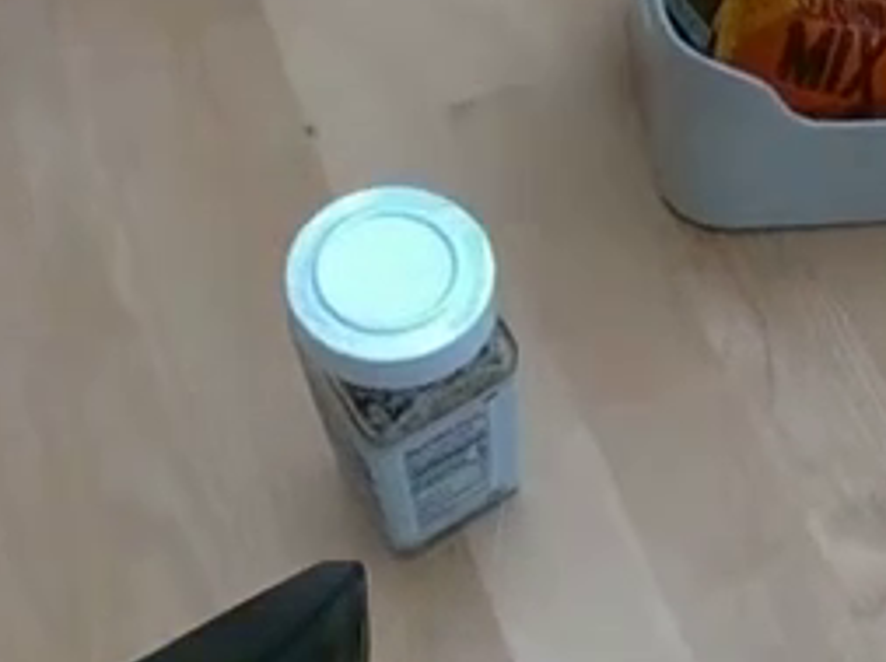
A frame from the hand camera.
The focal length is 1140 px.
1. How wide is the white-capped jar, for grasping purposes? A rough figure will do.
46 millimetres
2. What width must the gripper clear to close on the white cap? A rough figure will do.
43 millimetres
3. Give the depth of the white tray seen at (x=761, y=166) relative to the camera. A rough figure will do.
341 millimetres
